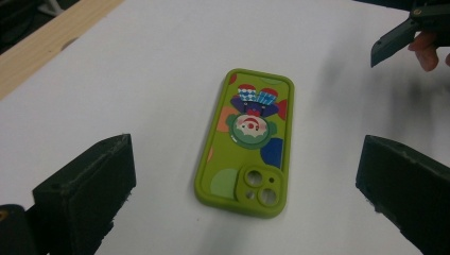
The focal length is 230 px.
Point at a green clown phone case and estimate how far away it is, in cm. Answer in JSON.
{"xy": [242, 172], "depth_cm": 19.2}
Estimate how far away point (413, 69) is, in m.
0.284
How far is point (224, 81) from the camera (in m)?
0.249
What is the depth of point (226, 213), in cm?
18.7
